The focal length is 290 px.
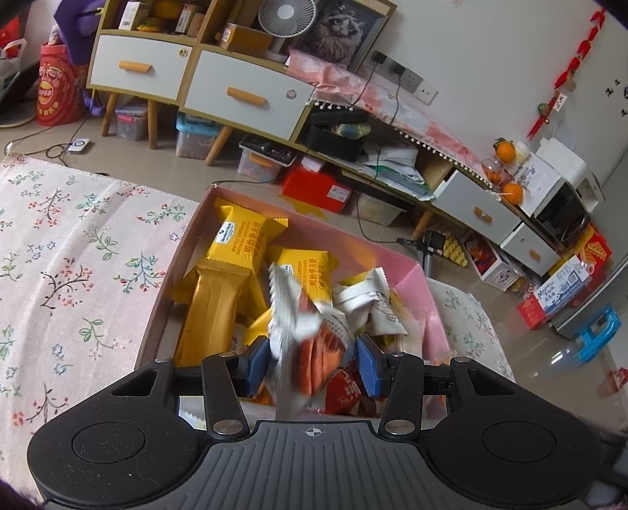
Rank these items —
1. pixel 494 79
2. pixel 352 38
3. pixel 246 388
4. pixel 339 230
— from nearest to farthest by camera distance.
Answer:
pixel 246 388
pixel 339 230
pixel 352 38
pixel 494 79

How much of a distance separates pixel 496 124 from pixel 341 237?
1.250 meters

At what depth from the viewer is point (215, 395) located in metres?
0.072

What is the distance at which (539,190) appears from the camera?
39.45 inches

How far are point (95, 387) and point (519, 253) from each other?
154.7 centimetres

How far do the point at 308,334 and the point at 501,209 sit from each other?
1221 millimetres

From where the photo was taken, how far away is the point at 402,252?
1.101 metres

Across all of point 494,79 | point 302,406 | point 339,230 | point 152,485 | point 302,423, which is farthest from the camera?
point 494,79

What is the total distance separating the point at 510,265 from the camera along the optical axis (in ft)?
4.085

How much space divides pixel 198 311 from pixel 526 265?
5.165 ft

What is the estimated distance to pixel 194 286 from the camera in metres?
0.200

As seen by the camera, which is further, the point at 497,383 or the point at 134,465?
the point at 497,383

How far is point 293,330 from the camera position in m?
0.125

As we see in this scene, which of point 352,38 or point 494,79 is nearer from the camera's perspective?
point 352,38

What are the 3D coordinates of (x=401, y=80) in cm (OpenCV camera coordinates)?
(34.1, -75.3, 94.3)

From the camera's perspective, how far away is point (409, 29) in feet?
2.582

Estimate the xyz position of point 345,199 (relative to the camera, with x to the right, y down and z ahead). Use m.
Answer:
(0.108, -0.259, 1.033)

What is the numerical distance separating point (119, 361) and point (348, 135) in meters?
0.855

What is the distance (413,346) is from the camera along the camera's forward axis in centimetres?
24.8

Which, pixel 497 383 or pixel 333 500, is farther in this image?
pixel 497 383

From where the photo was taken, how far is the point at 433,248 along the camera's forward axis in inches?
39.76

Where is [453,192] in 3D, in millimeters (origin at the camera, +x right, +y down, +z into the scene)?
(510, -291, 973)

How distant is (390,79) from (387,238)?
2.107 ft
